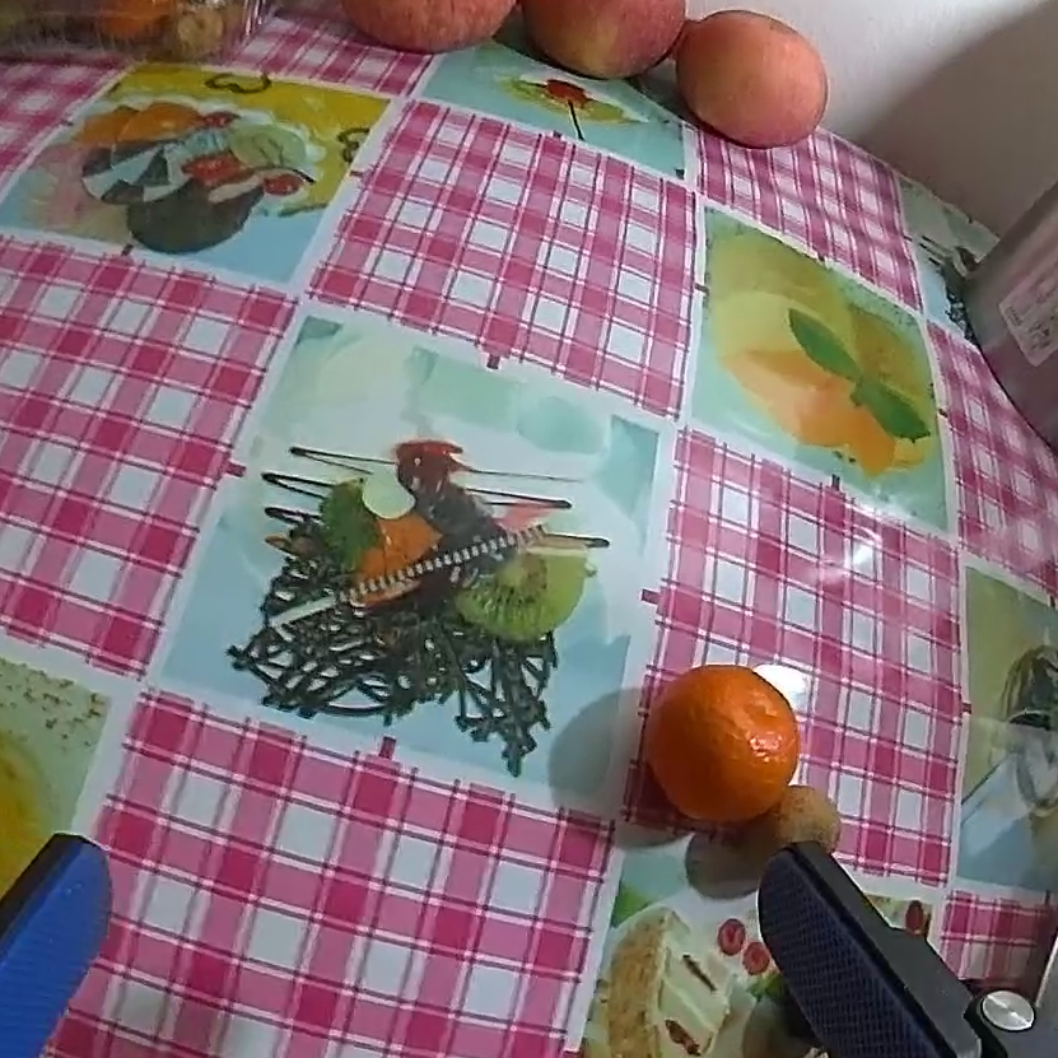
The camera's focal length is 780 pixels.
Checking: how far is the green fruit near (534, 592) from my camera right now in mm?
about 204mm
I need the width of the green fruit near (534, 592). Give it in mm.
about 22mm
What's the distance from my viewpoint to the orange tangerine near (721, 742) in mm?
about 167mm
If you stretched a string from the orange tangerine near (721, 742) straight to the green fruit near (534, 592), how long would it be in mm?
about 64mm
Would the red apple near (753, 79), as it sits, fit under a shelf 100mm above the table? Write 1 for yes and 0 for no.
1
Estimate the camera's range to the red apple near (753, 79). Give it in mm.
about 261mm
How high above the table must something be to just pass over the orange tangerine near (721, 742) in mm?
about 31mm
